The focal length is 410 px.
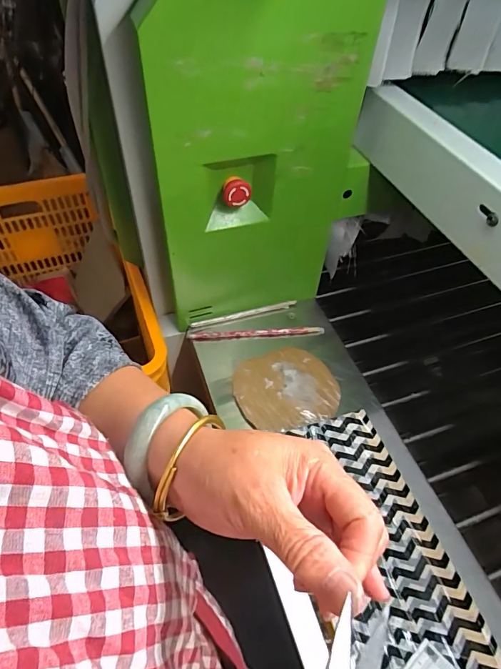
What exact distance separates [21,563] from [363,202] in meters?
0.605

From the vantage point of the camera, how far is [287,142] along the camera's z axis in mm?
509

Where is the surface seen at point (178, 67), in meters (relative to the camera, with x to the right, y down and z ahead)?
(-0.071, -0.264, 0.409)

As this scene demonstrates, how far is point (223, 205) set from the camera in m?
0.575

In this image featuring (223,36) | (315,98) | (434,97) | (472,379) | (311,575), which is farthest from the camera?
(472,379)

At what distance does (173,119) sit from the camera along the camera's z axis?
0.452 m

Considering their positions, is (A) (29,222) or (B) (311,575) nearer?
(B) (311,575)

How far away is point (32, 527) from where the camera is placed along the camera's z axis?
0.540ft

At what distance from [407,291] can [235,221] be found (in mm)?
431

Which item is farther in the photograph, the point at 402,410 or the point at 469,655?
the point at 402,410

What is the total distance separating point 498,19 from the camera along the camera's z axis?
504 millimetres

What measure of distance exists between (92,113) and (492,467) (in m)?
1.019

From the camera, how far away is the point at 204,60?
41.2 cm

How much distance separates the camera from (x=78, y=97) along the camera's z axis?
1.762 feet

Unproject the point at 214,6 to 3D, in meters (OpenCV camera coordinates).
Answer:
(-0.032, -0.295, 0.372)

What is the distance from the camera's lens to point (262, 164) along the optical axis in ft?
1.762

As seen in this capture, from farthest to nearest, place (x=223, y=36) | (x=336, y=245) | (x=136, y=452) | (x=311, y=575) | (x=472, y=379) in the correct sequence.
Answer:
(x=472, y=379)
(x=336, y=245)
(x=223, y=36)
(x=136, y=452)
(x=311, y=575)

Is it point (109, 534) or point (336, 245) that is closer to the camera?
point (109, 534)

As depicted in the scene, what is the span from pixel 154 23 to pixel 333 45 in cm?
18.5

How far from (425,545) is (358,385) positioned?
0.763 feet

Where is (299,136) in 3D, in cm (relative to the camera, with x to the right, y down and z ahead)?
(6.0, -24.2, 50.7)

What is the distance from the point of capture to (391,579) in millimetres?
455

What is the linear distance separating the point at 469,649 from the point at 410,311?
53.2cm
